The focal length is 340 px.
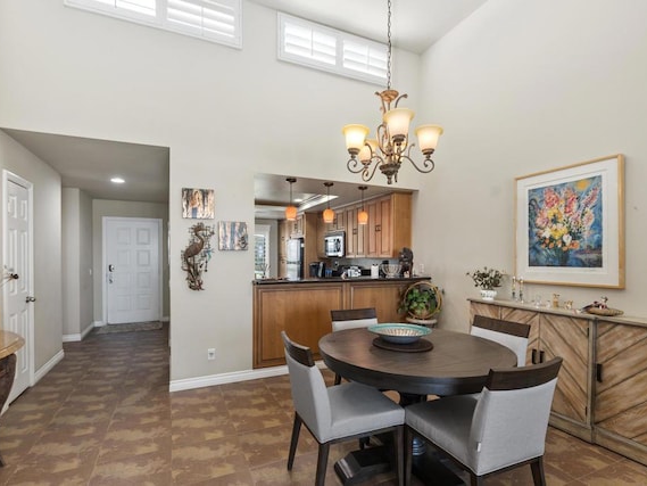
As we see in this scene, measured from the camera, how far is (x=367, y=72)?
14.6 feet

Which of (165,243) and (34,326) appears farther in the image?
(165,243)

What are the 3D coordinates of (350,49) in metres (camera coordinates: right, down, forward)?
(0.34, -2.47, 4.36)

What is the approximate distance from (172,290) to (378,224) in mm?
3121

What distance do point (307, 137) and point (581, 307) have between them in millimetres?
3221

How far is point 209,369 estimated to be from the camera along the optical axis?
3.61m

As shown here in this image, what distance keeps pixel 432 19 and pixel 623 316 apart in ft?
12.2

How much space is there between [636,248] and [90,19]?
4979 millimetres

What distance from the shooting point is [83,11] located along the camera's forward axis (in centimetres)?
306

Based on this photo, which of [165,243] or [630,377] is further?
[165,243]

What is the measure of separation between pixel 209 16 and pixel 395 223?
11.0 feet

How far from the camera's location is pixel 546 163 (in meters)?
3.25

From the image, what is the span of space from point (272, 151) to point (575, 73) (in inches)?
117

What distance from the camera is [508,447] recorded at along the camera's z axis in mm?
1612

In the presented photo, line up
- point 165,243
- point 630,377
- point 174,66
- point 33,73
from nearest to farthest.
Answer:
point 630,377
point 33,73
point 174,66
point 165,243

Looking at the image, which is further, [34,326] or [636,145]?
[34,326]

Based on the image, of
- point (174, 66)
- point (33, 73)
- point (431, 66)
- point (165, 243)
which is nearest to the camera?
point (33, 73)

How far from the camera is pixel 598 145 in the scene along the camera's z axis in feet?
9.38

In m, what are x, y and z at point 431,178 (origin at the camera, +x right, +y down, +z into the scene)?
(1.46, -0.88, 4.65)

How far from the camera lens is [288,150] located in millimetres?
3989

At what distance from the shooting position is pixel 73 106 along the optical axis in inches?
119

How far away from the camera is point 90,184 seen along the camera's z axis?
200 inches

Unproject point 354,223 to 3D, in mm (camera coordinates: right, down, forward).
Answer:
(540, -344, 6070)
